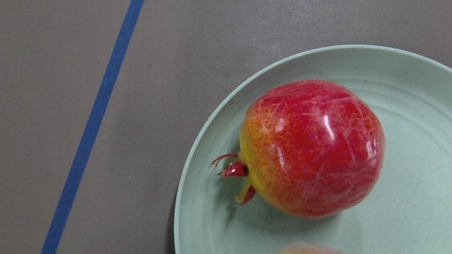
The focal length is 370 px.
> To drag the fruit at (x=312, y=139) toward the centre of the photo, which way should it be pulled, right or left?
Left
> If you counted objects on each side of the photo's vertical midline, which side's count, left or right, would include the fruit at (x=312, y=139)?
Right
